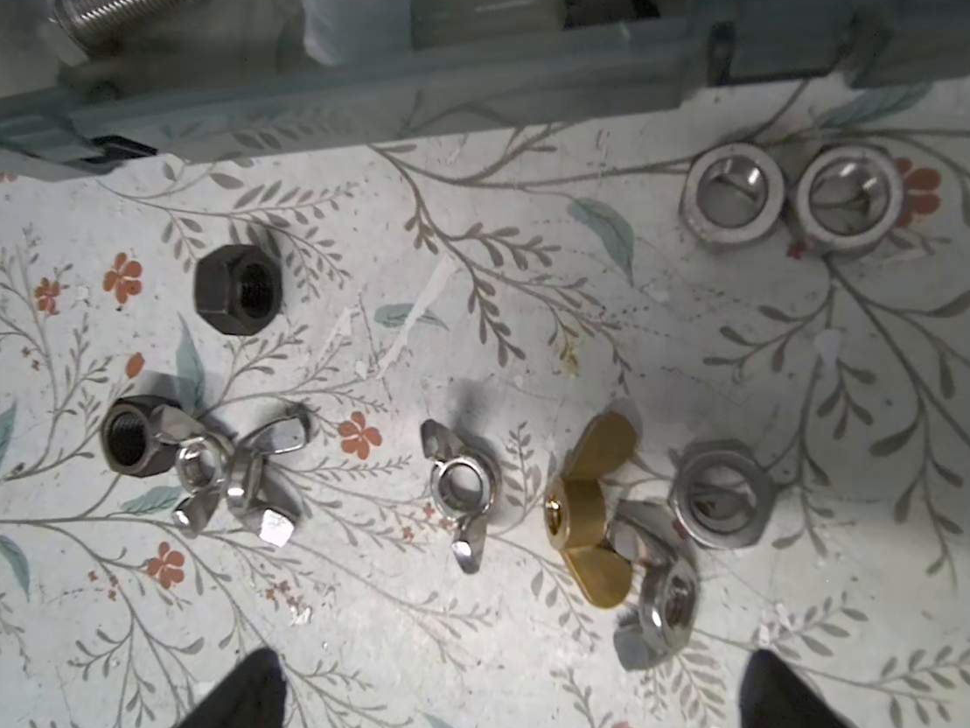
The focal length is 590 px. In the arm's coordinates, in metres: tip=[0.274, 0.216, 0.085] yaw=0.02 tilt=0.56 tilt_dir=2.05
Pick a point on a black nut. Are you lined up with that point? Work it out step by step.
Black nut: pixel (238, 273)
Spot straight below the gripper: (572, 554)
Error right in the picture ≈ -0.097 m
Error up in the picture ≈ 0.073 m
Picture right, in the arm's axes = (cos(yaw), sin(yaw)) = (cos(0.02), sin(0.02)) = (1.000, 0.020)
Picture up, in the arm's axes = (-sin(yaw), cos(yaw)) = (-0.020, 1.000)
Move = error right · picture right + error up · picture up = -0.097 · (1.000, 0.020) + 0.073 · (-0.020, 1.000) = (-0.098, 0.071) m
Goal = tip + move = (0.274, 0.216) + (-0.098, 0.071) = (0.176, 0.287) m
Distance to move = √((-0.098)² + 0.071²) = 0.121 m
Lined up (within 0.02 m)? 0.121 ≥ 0.02, so no
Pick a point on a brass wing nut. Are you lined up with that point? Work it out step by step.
Brass wing nut: pixel (575, 514)
Spot straight below the gripper: (572, 554)
Error right in the picture ≈ 0.002 m
Error up in the picture ≈ 0.012 m
Picture right, in the arm's axes = (cos(yaw), sin(yaw)) = (cos(0.02), sin(0.02)) = (1.000, 0.020)
Picture up, in the arm's axes = (-sin(yaw), cos(yaw)) = (-0.020, 1.000)
Move = error right · picture right + error up · picture up = 0.002 · (1.000, 0.020) + 0.012 · (-0.020, 1.000) = (0.002, 0.012) m
Goal = tip + move = (0.274, 0.216) + (0.002, 0.012) = (0.276, 0.228) m
Distance to move = √(0.002² + 0.012²) = 0.012 m
Lined up (within 0.02 m)? 0.012 < 0.02, so yes
